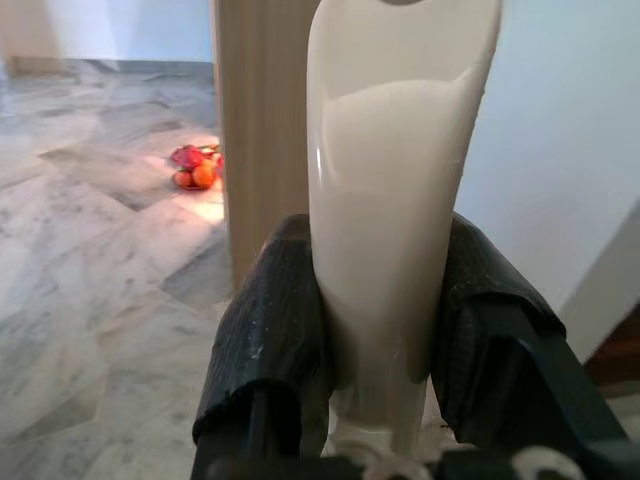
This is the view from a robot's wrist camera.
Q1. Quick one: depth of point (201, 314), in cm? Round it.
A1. 104 cm.

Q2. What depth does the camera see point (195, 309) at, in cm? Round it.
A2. Approximately 105 cm.

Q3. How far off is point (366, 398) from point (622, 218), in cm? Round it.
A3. approx 55 cm

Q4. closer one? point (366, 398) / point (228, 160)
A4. That would be point (366, 398).

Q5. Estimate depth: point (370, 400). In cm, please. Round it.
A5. The camera is 7 cm from point (370, 400).

